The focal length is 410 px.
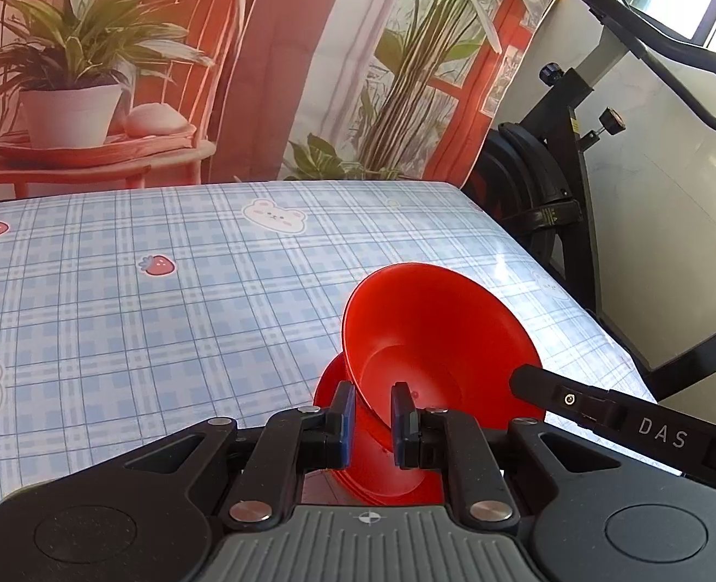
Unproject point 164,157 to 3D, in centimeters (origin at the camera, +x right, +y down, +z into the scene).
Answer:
(-25.5, -17.5, 47.4)

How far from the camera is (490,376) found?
20.8 centimetres

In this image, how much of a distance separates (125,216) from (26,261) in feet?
0.329

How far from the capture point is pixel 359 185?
477 millimetres

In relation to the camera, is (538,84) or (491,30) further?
(538,84)

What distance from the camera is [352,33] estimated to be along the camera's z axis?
459 mm

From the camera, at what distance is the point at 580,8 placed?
0.738 metres

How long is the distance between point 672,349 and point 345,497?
2.845ft

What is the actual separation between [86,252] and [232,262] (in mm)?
123

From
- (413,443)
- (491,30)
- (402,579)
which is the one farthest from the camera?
(491,30)

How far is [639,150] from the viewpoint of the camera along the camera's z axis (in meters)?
0.732

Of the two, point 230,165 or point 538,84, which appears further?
point 538,84

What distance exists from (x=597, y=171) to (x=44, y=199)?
41.39 inches

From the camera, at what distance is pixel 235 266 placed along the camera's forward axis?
0.315 meters

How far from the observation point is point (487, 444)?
0.264 feet

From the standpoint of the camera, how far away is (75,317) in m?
0.230

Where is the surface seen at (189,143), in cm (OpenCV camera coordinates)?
(-22.3, -19.4, 48.2)

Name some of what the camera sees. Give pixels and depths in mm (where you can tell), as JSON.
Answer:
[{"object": "red plate", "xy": [378, 477]}, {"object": "red bowl", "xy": [432, 329], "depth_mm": 216}, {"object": "exercise bike", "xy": [569, 121], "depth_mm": 640}, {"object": "blue checked tablecloth", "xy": [160, 307], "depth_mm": 262}]
